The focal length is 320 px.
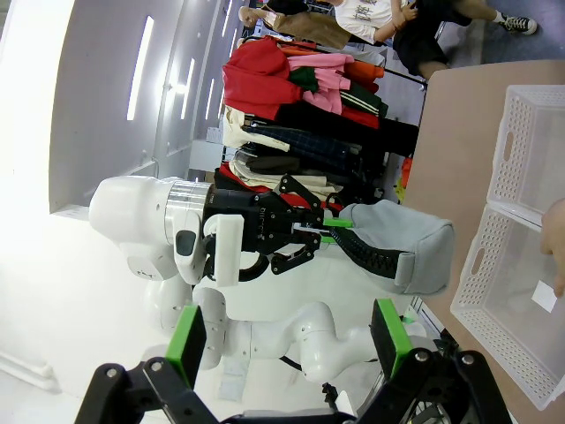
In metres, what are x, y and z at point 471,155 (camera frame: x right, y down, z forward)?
(0.410, -0.140, 0.615)

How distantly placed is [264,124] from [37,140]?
1441mm

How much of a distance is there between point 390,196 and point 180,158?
11.759ft

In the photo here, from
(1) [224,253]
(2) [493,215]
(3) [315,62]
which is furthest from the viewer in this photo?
(3) [315,62]

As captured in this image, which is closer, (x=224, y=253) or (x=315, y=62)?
(x=224, y=253)

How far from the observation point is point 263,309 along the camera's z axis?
194.1 cm

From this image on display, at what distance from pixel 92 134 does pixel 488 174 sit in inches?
98.88

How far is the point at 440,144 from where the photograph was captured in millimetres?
746

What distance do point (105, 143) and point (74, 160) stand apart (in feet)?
1.665

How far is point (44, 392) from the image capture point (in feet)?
6.566

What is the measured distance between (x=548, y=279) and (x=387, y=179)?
2583mm

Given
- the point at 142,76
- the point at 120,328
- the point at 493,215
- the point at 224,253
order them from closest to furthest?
the point at 224,253 < the point at 493,215 < the point at 120,328 < the point at 142,76

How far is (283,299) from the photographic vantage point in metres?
1.936

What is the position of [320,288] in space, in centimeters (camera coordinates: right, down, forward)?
(21.1, 43.3, 194.6)

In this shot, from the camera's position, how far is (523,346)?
394 millimetres

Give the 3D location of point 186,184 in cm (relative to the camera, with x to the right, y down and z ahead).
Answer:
(-12.7, -4.4, 39.6)

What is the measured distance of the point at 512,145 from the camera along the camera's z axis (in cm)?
44.6

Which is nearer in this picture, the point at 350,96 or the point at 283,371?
the point at 350,96

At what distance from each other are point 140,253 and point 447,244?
379 millimetres

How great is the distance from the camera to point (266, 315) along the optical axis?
6.416 ft

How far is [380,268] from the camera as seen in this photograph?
0.966ft

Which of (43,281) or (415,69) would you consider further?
(43,281)

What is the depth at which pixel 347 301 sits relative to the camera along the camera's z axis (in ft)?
6.562
